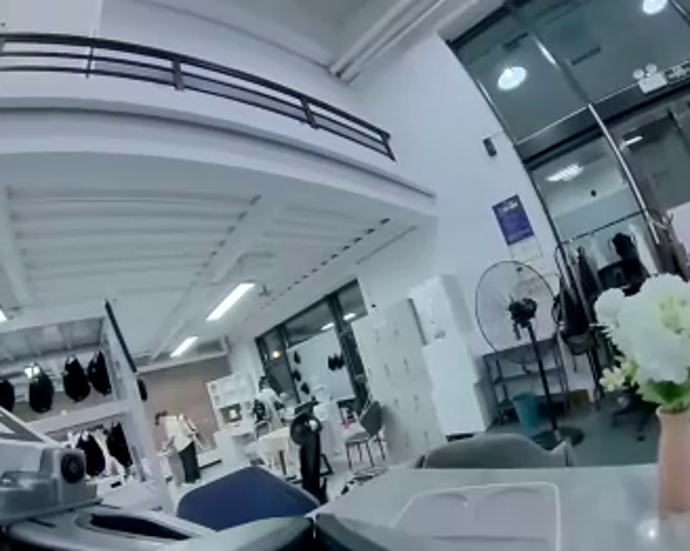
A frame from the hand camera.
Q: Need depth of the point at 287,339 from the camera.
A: 484 centimeters or so.
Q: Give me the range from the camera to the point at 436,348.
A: About 322 centimeters from the camera.
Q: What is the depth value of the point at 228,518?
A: Depth: 66 centimeters.
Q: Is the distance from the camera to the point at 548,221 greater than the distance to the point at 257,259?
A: nope
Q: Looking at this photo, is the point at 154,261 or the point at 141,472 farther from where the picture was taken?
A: I think the point at 154,261.
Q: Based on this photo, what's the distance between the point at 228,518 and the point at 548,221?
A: Straight line: 356 centimeters.
